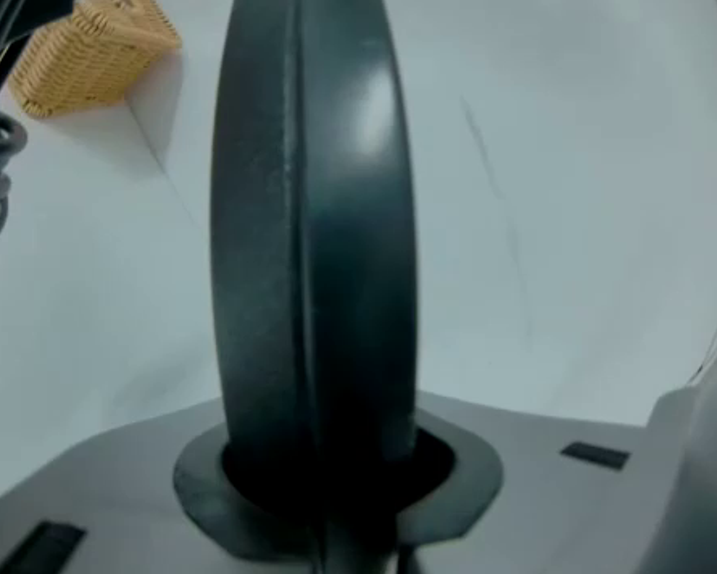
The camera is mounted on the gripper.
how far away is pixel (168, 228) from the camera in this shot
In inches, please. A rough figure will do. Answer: Pixel (168, 228) sits about 8 in away.
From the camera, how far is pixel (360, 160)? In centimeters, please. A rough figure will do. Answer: It's about 6 cm away.
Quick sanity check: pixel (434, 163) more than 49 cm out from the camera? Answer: No.
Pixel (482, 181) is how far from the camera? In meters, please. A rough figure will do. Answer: Close to 0.21 m.
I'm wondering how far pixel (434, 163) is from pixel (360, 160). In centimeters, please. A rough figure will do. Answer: That's roughly 17 cm.
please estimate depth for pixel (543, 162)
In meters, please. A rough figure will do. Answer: Roughly 0.21 m from the viewpoint.
